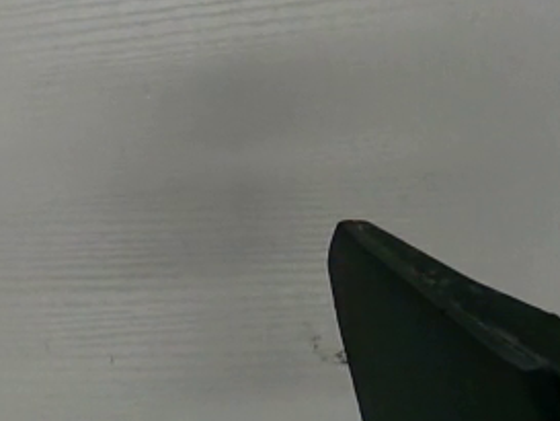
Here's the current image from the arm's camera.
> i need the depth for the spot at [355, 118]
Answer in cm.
It's about 28.6 cm away.
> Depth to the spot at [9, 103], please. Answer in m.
Around 0.275 m.
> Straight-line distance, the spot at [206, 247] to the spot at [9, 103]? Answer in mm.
Around 88 mm.
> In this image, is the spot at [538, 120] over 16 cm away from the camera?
Yep
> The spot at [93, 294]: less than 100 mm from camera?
Nope
